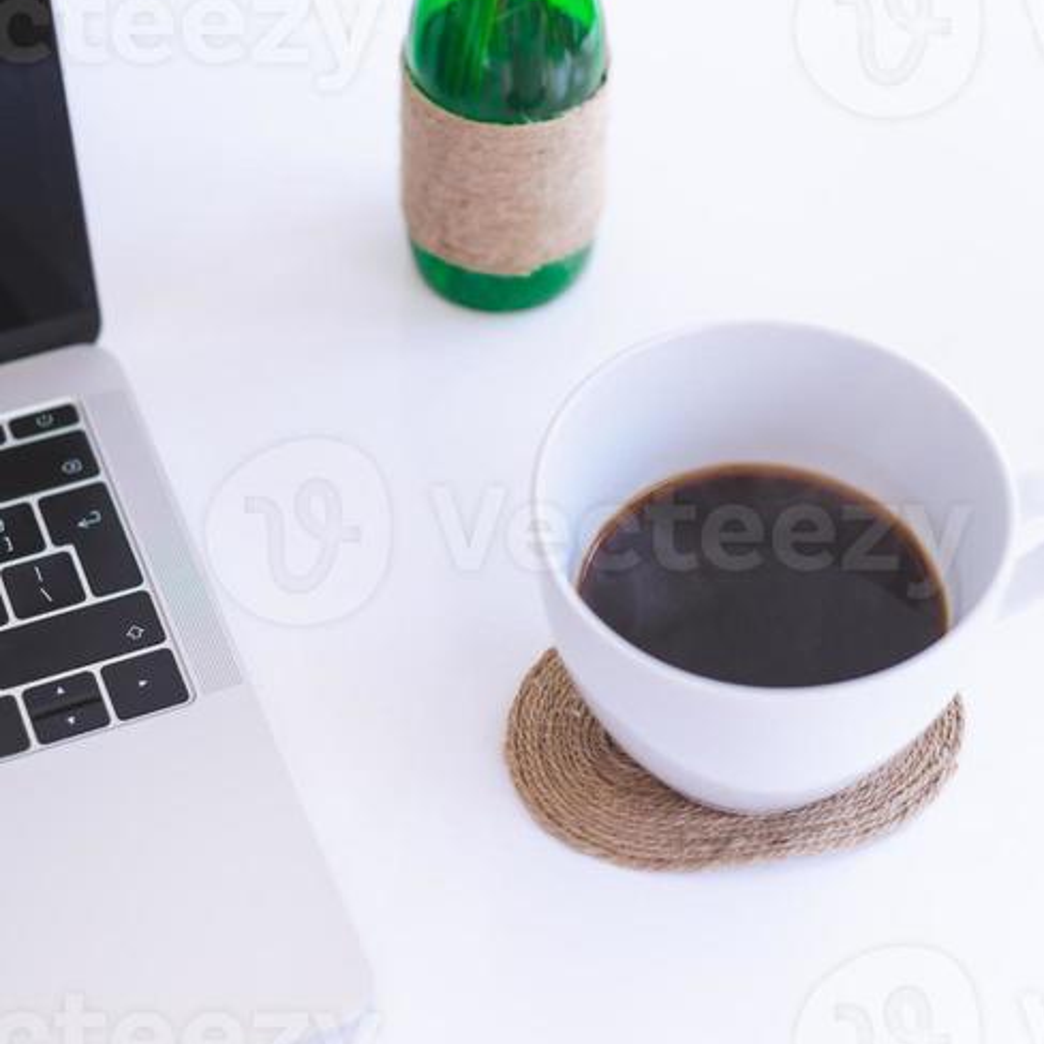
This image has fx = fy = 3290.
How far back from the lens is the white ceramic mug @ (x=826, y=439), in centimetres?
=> about 87.5 cm
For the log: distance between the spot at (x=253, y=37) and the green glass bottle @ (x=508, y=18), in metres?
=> about 0.165 m
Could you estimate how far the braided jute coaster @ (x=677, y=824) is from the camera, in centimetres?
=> about 85.2 cm
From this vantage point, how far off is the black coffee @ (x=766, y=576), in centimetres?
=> about 84.9 cm
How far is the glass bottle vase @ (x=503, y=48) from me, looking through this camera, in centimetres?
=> about 92.2 cm
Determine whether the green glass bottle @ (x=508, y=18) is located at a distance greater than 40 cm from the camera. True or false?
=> true
